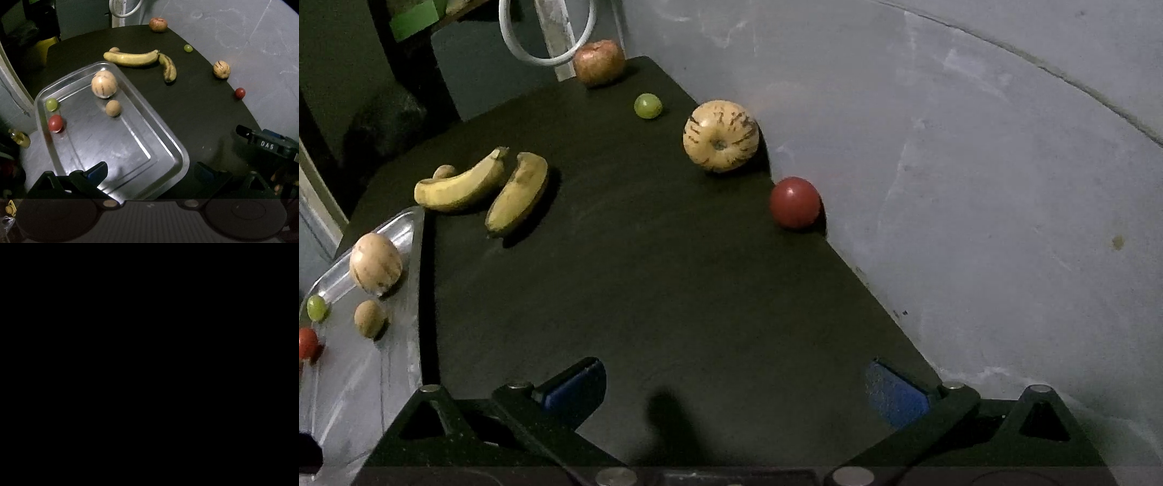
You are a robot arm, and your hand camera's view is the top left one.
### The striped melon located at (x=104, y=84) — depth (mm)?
The distance from the camera to the striped melon located at (x=104, y=84) is 228 mm.

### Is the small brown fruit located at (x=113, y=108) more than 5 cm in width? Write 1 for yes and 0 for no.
0

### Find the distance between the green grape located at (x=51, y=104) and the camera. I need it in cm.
The depth of the green grape located at (x=51, y=104) is 22.0 cm.

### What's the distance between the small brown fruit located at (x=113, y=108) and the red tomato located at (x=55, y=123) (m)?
The estimated distance from the red tomato located at (x=55, y=123) to the small brown fruit located at (x=113, y=108) is 0.108 m.

